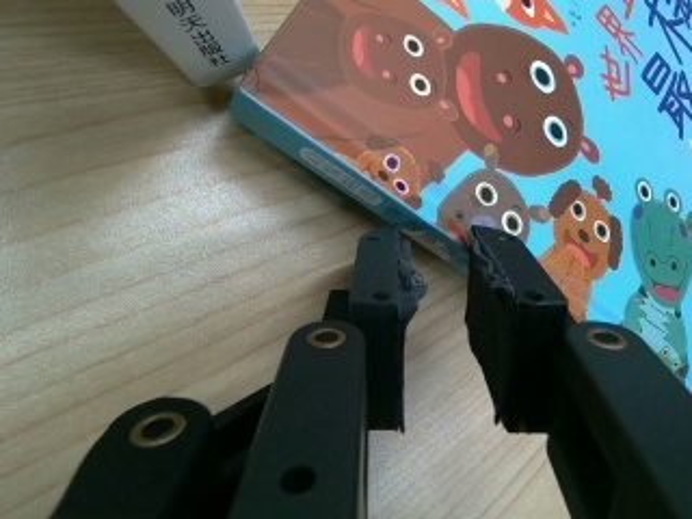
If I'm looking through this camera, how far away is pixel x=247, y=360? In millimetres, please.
Around 100 mm.
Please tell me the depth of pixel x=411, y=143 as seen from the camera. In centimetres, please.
Around 10 cm.
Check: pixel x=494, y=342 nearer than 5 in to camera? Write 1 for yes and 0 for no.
1
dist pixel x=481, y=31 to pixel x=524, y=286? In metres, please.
Around 0.08 m.
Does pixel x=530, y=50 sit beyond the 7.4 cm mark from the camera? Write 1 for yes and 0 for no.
1
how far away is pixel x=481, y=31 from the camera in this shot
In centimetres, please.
Around 12 cm.
